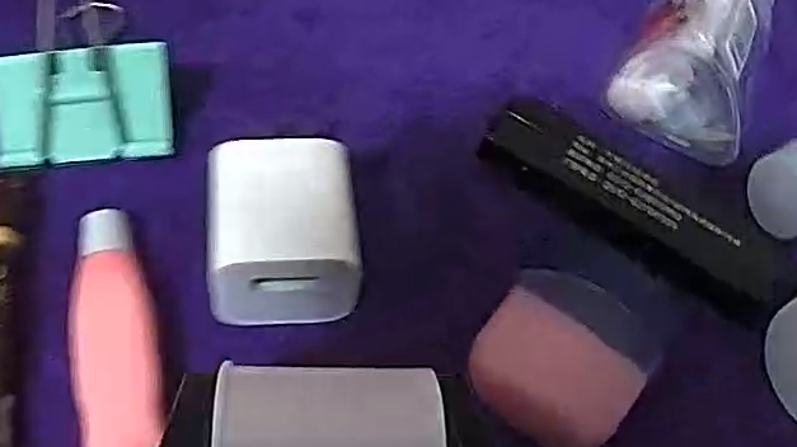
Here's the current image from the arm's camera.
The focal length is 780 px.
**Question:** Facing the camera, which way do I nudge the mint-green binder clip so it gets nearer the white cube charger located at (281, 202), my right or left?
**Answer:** left

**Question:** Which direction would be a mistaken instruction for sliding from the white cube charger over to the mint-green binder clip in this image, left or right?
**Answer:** right

